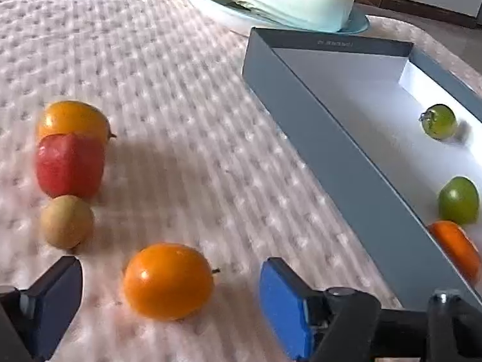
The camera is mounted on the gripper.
Please check if the small brown fruit @ (67, 220)'s width goes beyond 5.4 centimetres. True or false?
false
What does the smooth orange fruit @ (167, 281) measure across?
3.5 centimetres
Could you check which is nearer to the camera, the red fruit @ (71, 162) or the smooth orange fruit @ (167, 281)?
the smooth orange fruit
